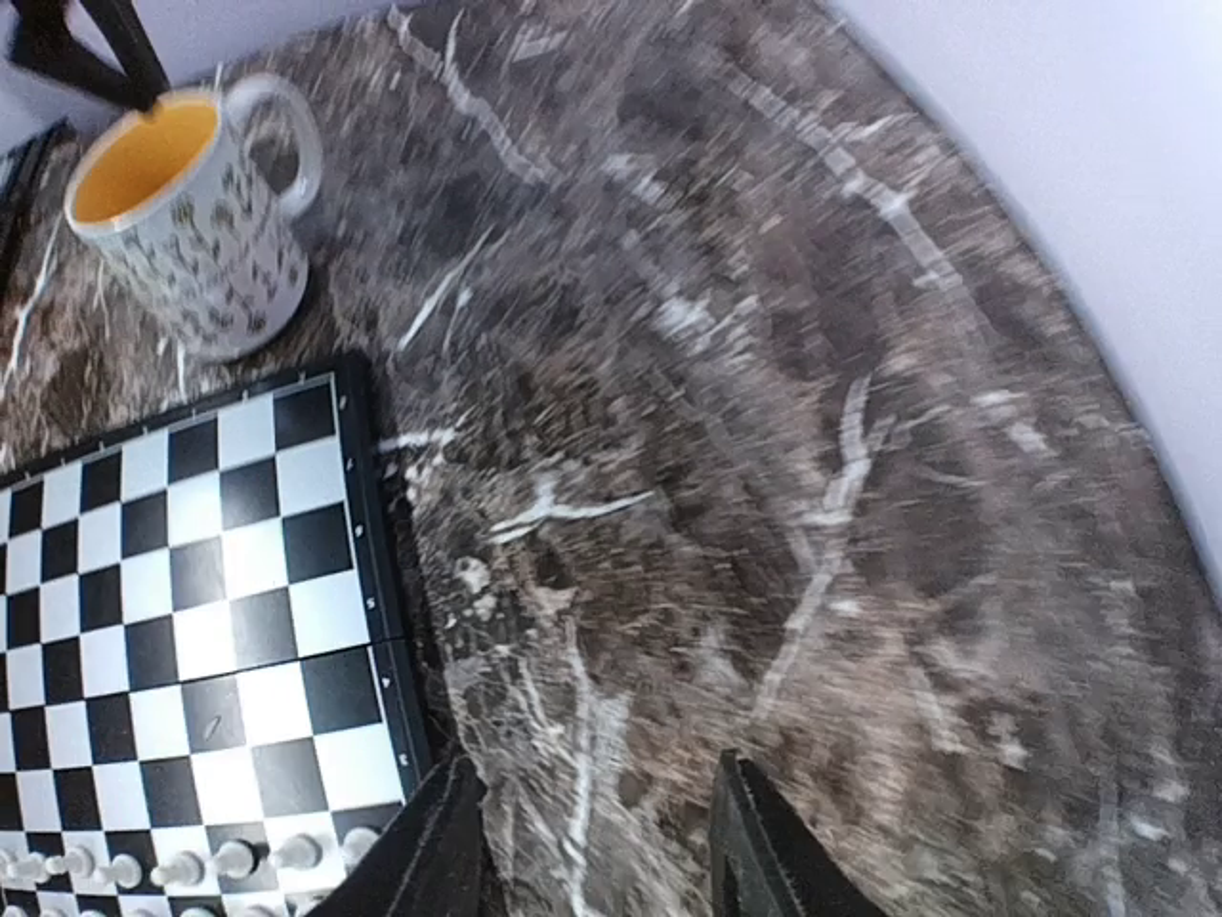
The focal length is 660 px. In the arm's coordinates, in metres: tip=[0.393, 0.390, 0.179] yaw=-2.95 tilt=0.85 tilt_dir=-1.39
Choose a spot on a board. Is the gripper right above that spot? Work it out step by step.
Board: at (205, 669)
Going straight down, the gripper lands at: (594, 751)
Offset right in the picture ≈ -0.169 m
Offset up in the picture ≈ 0.023 m
Picture right, in the arm's axes = (cos(yaw), sin(yaw)) = (cos(-2.95), sin(-2.95)) = (-0.982, -0.190)
Picture up, in the arm's axes = (-sin(yaw), cos(yaw)) = (0.190, -0.982)
Move = offset right × picture right + offset up × picture up = -0.169 × (-0.982, -0.190) + 0.023 × (0.190, -0.982) = (0.170, 0.010) m
Target = tip + move = (0.393, 0.390) + (0.170, 0.010) = (0.563, 0.400) m
Distance to move = √(0.170² + 0.010²) = 0.170 m
Lined up (within 0.02 m)? 0.170 ≥ 0.02, so no
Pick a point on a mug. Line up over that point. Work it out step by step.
Mug: at (167, 195)
Going straight down, the gripper lands at: (594, 751)
Offset right in the picture ≈ -0.172 m
Offset up in the picture ≈ 0.193 m
Picture right, in the arm's axes = (cos(yaw), sin(yaw)) = (cos(-2.95), sin(-2.95)) = (-0.982, -0.190)
Picture up, in the arm's axes = (-sin(yaw), cos(yaw)) = (0.190, -0.982)
Move = offset right × picture right + offset up × picture up = -0.172 × (-0.982, -0.190) + 0.193 × (0.190, -0.982) = (0.206, -0.157) m
Target = tip + move = (0.393, 0.390) + (0.206, -0.157) = (0.599, 0.233) m
Distance to move = √(0.206² + (-0.157)²) = 0.259 m
Lined up before the move (within 0.02 m)? 0.259 ≥ 0.02, so no
